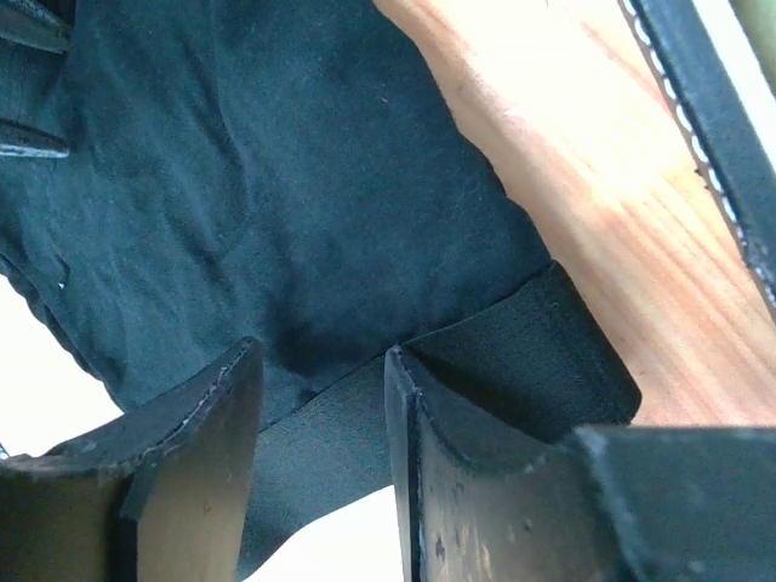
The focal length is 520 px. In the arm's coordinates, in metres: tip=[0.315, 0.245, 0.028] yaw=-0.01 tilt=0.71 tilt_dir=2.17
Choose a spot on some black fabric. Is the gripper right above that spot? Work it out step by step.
Black fabric: at (272, 205)
Going straight down, the gripper lands at: (333, 342)
Error right in the image ~ -0.020 m
Error up in the image ~ 0.039 m
Image right, in the arm's axes = (cos(yaw), sin(yaw)) = (cos(-0.01), sin(-0.01)) = (1.000, -0.010)
Image up, in the arm's axes = (-sin(yaw), cos(yaw)) = (0.010, 1.000)
Move = error right * image right + error up * image up = -0.020 * (1.000, -0.010) + 0.039 * (0.010, 1.000) = (-0.020, 0.039) m
Target = tip + move = (0.315, 0.245) + (-0.020, 0.039) = (0.295, 0.284) m
Length of the move = sqrt((-0.020)**2 + 0.039**2) = 0.044 m
Lined up (within 0.02 m)? 0.044 >= 0.02, so no
